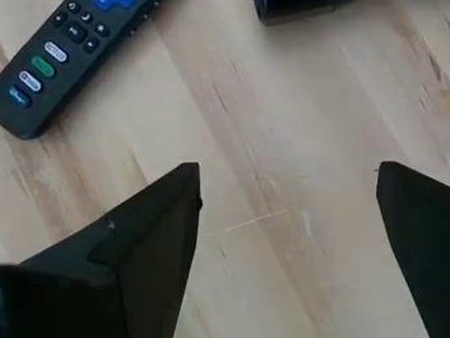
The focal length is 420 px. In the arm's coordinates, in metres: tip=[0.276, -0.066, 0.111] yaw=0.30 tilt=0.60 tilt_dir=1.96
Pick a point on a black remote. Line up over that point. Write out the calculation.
Black remote: at (111, 1)
Where the gripper would land: (288, 198)
Error right in the image: about -0.096 m
Error up in the image: about 0.104 m
Image right, in the arm's axes = (cos(yaw), sin(yaw)) = (cos(0.30), sin(0.30)) = (0.955, 0.296)
Image up, in the arm's axes = (-sin(yaw), cos(yaw)) = (-0.296, 0.955)
Move = error right * image right + error up * image up = -0.096 * (0.955, 0.296) + 0.104 * (-0.296, 0.955) = (-0.122, 0.071) m
Target = tip + move = (0.276, -0.066) + (-0.122, 0.071) = (0.154, 0.005) m
Length of the move = sqrt((-0.122)^2 + 0.071^2) = 0.141 m
Lined up already (within 0.02 m)? 0.141 >= 0.02, so no
